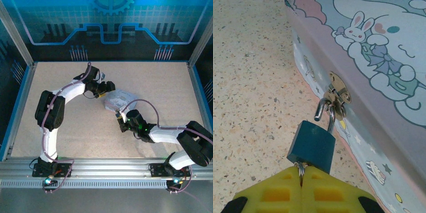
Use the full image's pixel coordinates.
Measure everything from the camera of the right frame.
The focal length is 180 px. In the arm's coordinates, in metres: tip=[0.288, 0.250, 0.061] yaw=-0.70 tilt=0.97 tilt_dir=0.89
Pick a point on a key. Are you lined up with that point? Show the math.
Key: pixel (299, 168)
Spot straight below the gripper: (304, 188)
Offset right in the image ≈ 0.000 m
Offset up in the image ≈ 0.004 m
Image right, in the arm's axes = (cos(yaw), sin(yaw)) = (cos(-0.70), sin(-0.70)) = (0.765, -0.644)
Image up, in the arm's axes = (-sin(yaw), cos(yaw)) = (0.644, 0.765)
Move = offset right × image right + offset up × image up = 0.000 × (0.765, -0.644) + 0.004 × (0.644, 0.765) = (0.003, 0.003) m
Goal = tip + move = (0.288, 0.250) + (0.003, 0.003) = (0.291, 0.253) m
Distance to move = √(0.003² + 0.003²) = 0.004 m
Lined up (within 0.02 m)? 0.004 < 0.02, so yes
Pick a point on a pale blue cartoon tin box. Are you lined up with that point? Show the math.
Pale blue cartoon tin box: pixel (390, 69)
Spot straight below the gripper: (304, 188)
Offset right in the image ≈ 0.049 m
Offset up in the image ≈ 0.050 m
Image right, in the arm's axes = (cos(yaw), sin(yaw)) = (cos(-0.70), sin(-0.70)) = (0.765, -0.644)
Image up, in the arm's axes = (-sin(yaw), cos(yaw)) = (0.644, 0.765)
Move = offset right × image right + offset up × image up = 0.049 × (0.765, -0.644) + 0.050 × (0.644, 0.765) = (0.070, 0.007) m
Goal = tip + move = (0.288, 0.250) + (0.070, 0.007) = (0.358, 0.257) m
Distance to move = √(0.070² + 0.007²) = 0.070 m
Lined up (within 0.02 m)? 0.070 ≥ 0.02, so no
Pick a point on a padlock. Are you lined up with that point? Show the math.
Padlock: pixel (311, 145)
Spot straight below the gripper: (304, 188)
Offset right in the image ≈ 0.006 m
Offset up in the image ≈ 0.016 m
Image right, in the arm's axes = (cos(yaw), sin(yaw)) = (cos(-0.70), sin(-0.70)) = (0.765, -0.644)
Image up, in the arm's axes = (-sin(yaw), cos(yaw)) = (0.644, 0.765)
Move = offset right × image right + offset up × image up = 0.006 × (0.765, -0.644) + 0.016 × (0.644, 0.765) = (0.015, 0.008) m
Goal = tip + move = (0.288, 0.250) + (0.015, 0.008) = (0.303, 0.258) m
Distance to move = √(0.015² + 0.008²) = 0.017 m
Lined up (within 0.02 m)? 0.017 < 0.02, so yes
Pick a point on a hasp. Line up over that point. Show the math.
Hasp: pixel (337, 91)
Spot straight below the gripper: (304, 188)
Offset right in the image ≈ 0.023 m
Offset up in the image ≈ 0.048 m
Image right, in the arm's axes = (cos(yaw), sin(yaw)) = (cos(-0.70), sin(-0.70)) = (0.765, -0.644)
Image up, in the arm's axes = (-sin(yaw), cos(yaw)) = (0.644, 0.765)
Move = offset right × image right + offset up × image up = 0.023 × (0.765, -0.644) + 0.048 × (0.644, 0.765) = (0.049, 0.022) m
Goal = tip + move = (0.288, 0.250) + (0.049, 0.022) = (0.337, 0.272) m
Distance to move = √(0.049² + 0.022²) = 0.054 m
Lined up before the move (within 0.02 m)? 0.054 ≥ 0.02, so no
